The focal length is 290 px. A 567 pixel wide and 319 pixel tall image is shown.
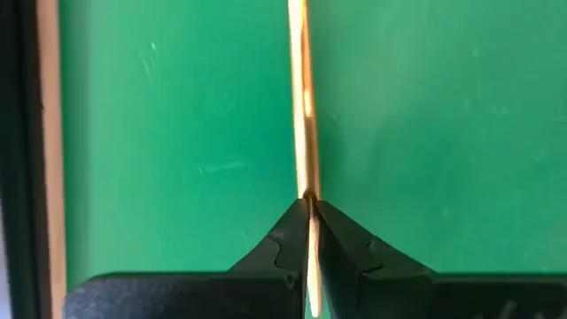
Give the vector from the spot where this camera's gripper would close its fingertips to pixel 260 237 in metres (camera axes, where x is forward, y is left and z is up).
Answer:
(0.015, 0.021, -0.013)

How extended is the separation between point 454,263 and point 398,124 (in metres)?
0.071

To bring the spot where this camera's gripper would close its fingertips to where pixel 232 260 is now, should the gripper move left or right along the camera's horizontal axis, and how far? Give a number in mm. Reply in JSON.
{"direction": "left", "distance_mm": 34}

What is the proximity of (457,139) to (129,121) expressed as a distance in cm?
12.7

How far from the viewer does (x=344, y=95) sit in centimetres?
10.7

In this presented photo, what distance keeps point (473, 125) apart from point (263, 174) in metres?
0.084

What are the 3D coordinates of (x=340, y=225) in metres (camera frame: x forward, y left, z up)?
(0.082, -0.016, -0.018)

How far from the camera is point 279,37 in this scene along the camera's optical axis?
101 millimetres

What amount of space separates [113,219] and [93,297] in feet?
0.323

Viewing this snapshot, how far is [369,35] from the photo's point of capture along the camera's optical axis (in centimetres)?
10.1

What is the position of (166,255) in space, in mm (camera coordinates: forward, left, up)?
(127, 53, -41)

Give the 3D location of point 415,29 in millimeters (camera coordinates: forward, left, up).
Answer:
(100, -46, 47)

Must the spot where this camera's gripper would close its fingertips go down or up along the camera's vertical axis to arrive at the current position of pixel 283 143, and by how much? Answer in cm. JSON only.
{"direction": "up", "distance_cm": 2.6}

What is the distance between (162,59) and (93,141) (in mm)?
43

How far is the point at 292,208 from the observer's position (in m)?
0.097

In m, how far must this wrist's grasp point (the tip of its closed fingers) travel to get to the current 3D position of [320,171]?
0.017

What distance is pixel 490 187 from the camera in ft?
0.384

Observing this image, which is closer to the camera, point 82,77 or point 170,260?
point 82,77

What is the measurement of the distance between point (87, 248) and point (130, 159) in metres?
0.049

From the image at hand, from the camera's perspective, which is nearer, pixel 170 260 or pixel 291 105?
pixel 291 105

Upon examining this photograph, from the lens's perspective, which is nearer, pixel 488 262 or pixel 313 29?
pixel 313 29

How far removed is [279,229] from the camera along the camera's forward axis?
7.9 cm

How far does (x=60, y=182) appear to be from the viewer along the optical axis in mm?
114

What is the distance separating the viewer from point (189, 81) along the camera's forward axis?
0.345 feet

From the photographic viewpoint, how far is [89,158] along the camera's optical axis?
11.2cm
